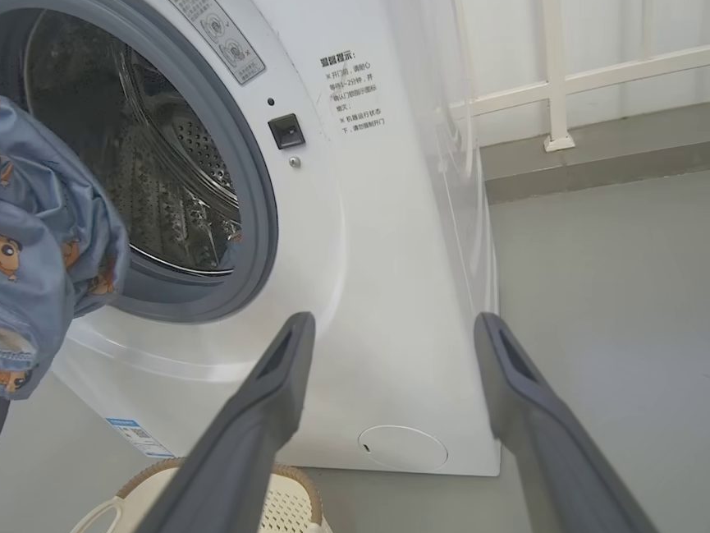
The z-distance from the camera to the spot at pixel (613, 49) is 763 millimetres.
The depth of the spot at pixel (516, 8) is 751 millimetres.
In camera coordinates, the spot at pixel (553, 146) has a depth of 871 millimetres.
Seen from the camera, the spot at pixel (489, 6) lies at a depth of 761 millimetres.
